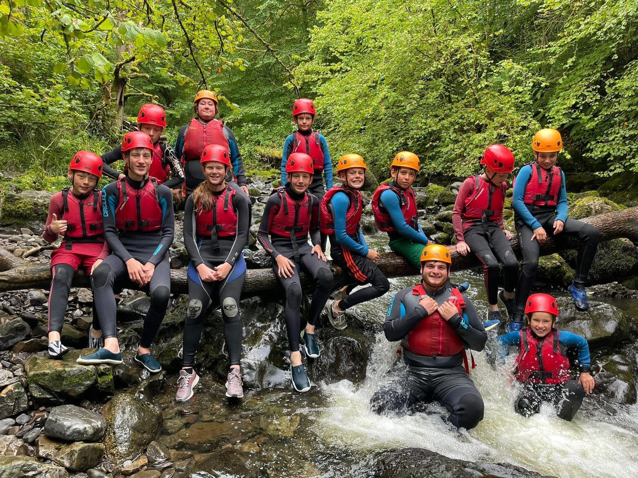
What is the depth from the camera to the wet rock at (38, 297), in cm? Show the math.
Opposite edges: (28, 297), (46, 297)
Actual span across the line of sight: about 28.6 cm
Span in pixels = 46 - 28 = 18 px
Focal length: about 390 px
Depth = focal length * actual span / span in pixels = 390 * 28.6 / 18 = 619.7 cm
